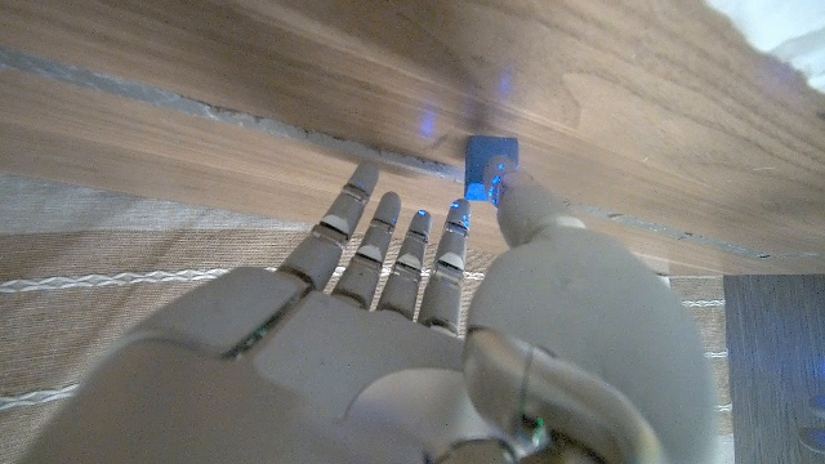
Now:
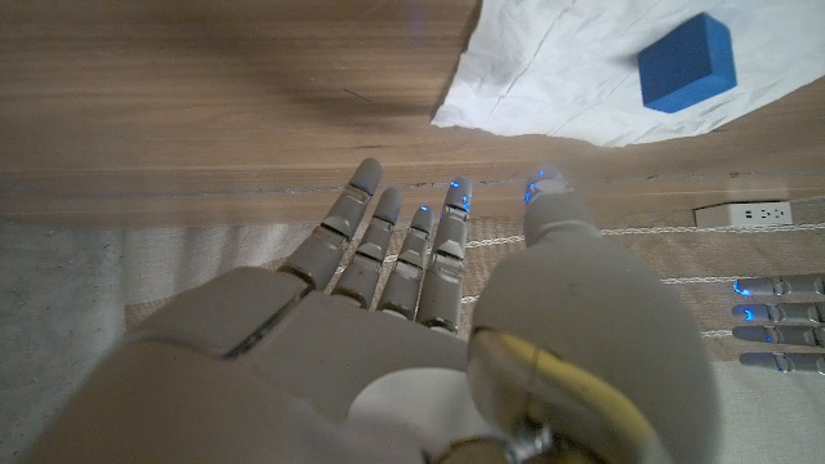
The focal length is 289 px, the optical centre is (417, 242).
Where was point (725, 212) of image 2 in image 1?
hidden
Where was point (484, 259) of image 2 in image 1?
hidden
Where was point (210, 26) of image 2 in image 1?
out of view
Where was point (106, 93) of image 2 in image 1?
out of view
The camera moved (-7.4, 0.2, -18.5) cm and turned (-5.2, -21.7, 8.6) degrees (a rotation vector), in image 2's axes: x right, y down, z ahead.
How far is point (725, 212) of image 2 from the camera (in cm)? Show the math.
Match in image 1: hidden, so can't triangulate
Depth by eye ≈ 56.7 cm
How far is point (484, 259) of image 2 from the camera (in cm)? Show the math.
Match in image 1: hidden, so can't triangulate
Depth by eye ≈ 61.2 cm
